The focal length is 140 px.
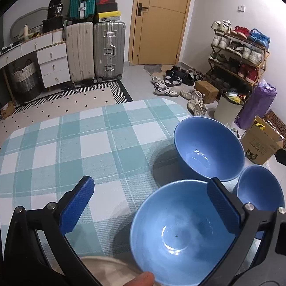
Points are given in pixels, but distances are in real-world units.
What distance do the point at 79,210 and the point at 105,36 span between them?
5.962 feet

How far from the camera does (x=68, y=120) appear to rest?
439mm

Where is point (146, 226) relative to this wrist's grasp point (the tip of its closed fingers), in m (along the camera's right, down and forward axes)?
(-0.002, 0.118, 0.073)

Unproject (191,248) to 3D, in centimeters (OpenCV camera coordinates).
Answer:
(9.9, 22.6, 20.6)

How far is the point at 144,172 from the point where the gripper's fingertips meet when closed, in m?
0.216

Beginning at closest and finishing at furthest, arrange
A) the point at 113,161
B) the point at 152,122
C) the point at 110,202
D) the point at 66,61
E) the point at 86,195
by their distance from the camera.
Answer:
the point at 86,195 < the point at 110,202 < the point at 113,161 < the point at 152,122 < the point at 66,61

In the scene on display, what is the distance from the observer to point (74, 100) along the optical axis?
140.6 cm

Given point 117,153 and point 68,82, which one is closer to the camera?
point 117,153

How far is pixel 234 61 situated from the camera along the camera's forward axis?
1250 millimetres

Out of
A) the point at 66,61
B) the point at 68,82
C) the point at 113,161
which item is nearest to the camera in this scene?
the point at 113,161

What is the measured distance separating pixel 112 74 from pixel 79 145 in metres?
1.662

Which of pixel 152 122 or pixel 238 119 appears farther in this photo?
pixel 238 119

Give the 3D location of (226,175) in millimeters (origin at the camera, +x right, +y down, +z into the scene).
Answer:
(206, 85, 284)

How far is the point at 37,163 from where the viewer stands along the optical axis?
0.314 metres

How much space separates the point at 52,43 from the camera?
1.022 meters

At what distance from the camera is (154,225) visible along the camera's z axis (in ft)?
0.742

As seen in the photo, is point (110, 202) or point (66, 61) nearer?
point (110, 202)

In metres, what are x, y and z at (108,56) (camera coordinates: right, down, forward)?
(-0.471, -1.123, 1.458)

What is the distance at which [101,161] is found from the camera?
350 mm

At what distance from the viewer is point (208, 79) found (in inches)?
68.45

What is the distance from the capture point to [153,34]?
191.7cm

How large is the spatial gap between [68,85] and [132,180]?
1.877 m

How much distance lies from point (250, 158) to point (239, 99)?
25.46 inches

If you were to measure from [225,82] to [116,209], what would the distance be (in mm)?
1953

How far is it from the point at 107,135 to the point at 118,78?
5.523 feet

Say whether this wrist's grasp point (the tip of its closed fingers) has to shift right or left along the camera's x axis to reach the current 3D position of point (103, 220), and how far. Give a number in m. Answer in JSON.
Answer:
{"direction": "left", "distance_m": 0.093}

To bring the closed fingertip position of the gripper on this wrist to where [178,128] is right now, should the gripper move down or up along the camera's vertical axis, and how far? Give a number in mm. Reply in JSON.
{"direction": "up", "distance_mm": 64}
